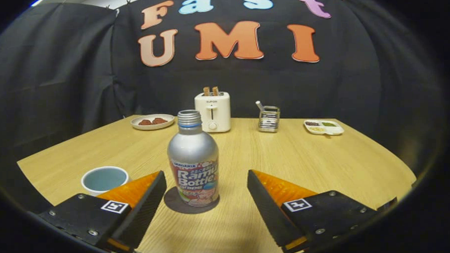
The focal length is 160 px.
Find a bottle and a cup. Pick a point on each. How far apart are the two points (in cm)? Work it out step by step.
Bottle: at (193, 158), depth ~ 19.8 cm
Cup: at (104, 180), depth ~ 20.9 cm
Offset in the image plane ~ 16.4 cm
Depth offset = 20.9 - 19.8 = 1.1 cm
Straight-line distance = sqrt(offset in the image plane**2 + depth offset**2) = sqrt(16.4**2 + 1.1**2) = 16.4 cm
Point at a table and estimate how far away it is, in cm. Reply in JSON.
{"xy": [307, 166], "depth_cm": 32.3}
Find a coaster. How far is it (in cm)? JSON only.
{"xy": [177, 205], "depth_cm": 24.7}
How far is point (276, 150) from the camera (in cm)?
44.1
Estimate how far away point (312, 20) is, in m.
0.575
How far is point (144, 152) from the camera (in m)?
0.486
